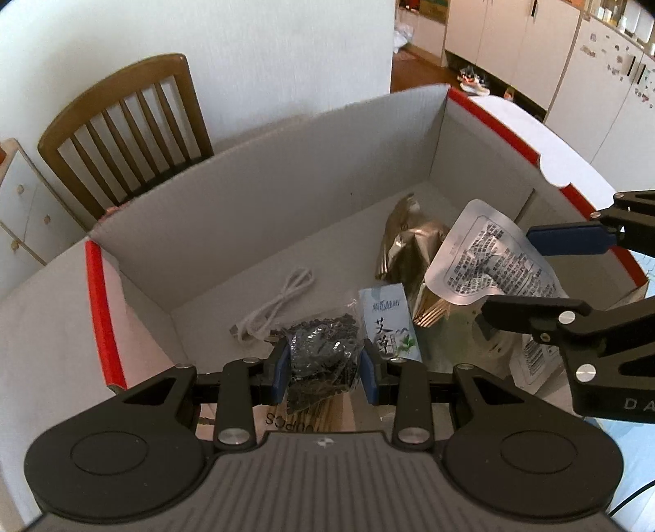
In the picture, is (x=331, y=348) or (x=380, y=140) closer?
(x=331, y=348)

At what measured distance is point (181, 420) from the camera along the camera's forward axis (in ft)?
0.221

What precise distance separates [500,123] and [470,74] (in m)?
2.302

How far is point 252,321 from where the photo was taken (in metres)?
0.216

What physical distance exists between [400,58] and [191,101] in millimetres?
2183

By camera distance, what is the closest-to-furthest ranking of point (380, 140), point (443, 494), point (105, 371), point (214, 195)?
point (443, 494), point (105, 371), point (214, 195), point (380, 140)

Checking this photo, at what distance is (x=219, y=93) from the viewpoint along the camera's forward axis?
0.785m

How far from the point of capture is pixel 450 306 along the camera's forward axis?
0.562 ft

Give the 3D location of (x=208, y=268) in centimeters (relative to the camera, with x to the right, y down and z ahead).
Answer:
(-8.6, -0.4, 21.9)

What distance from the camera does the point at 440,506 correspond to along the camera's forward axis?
0.127 ft

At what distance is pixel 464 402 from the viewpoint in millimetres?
74

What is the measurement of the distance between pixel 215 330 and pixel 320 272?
9.4 cm

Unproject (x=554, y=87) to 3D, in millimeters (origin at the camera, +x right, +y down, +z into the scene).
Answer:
(1436, -1153, 1222)

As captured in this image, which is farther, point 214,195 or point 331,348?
point 214,195

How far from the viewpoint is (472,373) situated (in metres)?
0.087

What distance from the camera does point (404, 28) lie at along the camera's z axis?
1966 mm

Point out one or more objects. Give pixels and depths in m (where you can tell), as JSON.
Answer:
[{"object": "pale blue sachet", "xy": [393, 323], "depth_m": 0.185}, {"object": "gold foil bag", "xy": [409, 237], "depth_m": 0.196}, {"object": "white cable", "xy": [274, 311]}, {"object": "open cardboard box", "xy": [287, 197], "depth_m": 0.210}]

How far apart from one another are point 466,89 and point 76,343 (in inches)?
95.18
